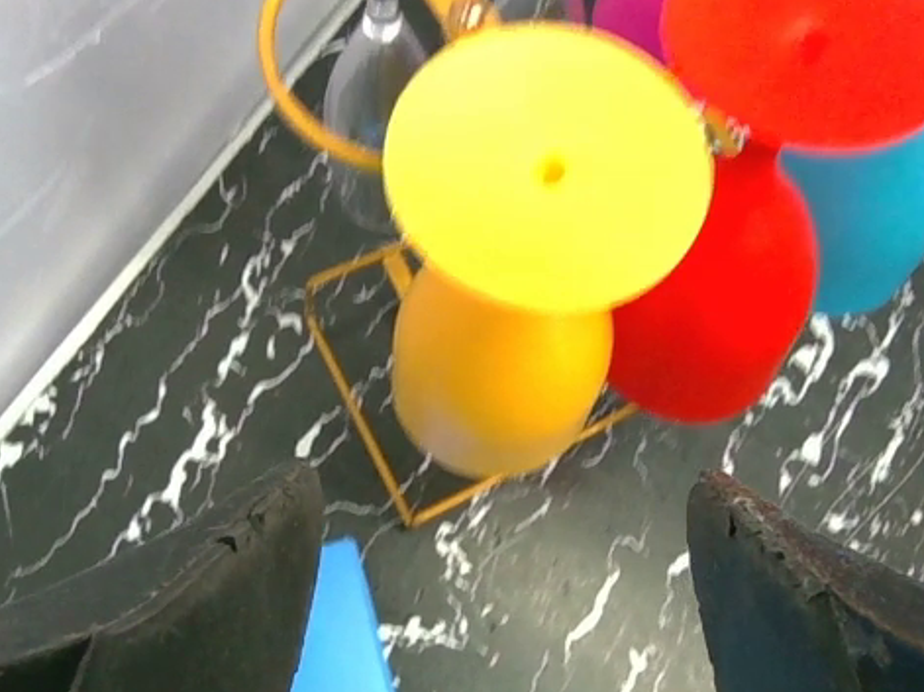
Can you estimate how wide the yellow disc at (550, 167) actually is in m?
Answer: about 0.074 meters
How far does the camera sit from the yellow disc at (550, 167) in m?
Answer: about 0.196 meters
